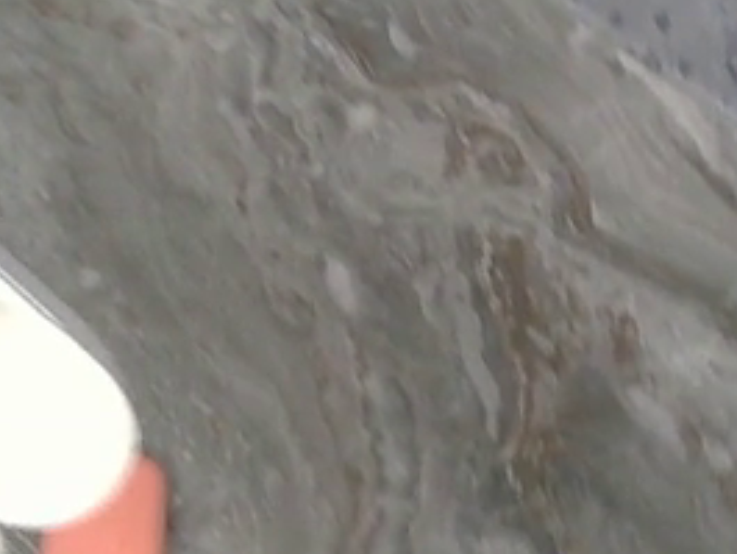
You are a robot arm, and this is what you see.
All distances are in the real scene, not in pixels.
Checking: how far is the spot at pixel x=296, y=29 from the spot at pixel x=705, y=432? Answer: 31.0 cm
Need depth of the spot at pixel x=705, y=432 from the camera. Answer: 48.9 cm
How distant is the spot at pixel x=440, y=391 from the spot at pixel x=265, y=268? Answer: 10.0 cm
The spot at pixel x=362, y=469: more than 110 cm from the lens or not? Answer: no
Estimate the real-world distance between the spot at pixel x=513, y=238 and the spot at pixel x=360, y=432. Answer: 13.8 cm
